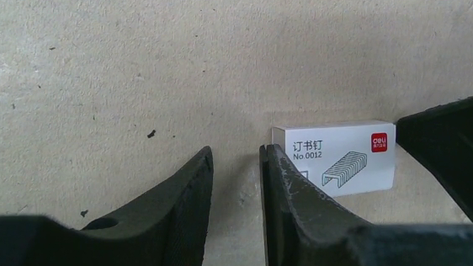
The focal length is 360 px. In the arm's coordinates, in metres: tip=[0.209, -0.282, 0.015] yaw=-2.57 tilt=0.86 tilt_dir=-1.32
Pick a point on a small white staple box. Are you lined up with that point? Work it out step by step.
Small white staple box: pixel (340, 153)
Where the gripper would land, going straight down: (236, 149)
Gap right in the image: about 0.041 m
Gap up in the image: about -0.001 m
Image right, in the arm's axes = (cos(yaw), sin(yaw)) = (cos(-2.57), sin(-2.57)) = (-0.841, -0.541)
Image up, in the arm's axes = (-sin(yaw), cos(yaw)) = (0.541, -0.841)
Move = gap right * image right + gap up * image up = 0.041 * (-0.841, -0.541) + (-0.001) * (0.541, -0.841) = (-0.035, -0.021) m
Goal = tip + move = (0.209, -0.282) + (-0.035, -0.021) = (0.174, -0.303) m
Length of the move = sqrt((-0.035)^2 + (-0.021)^2) = 0.041 m
Lined up (within 0.02 m)? 0.041 >= 0.02, so no
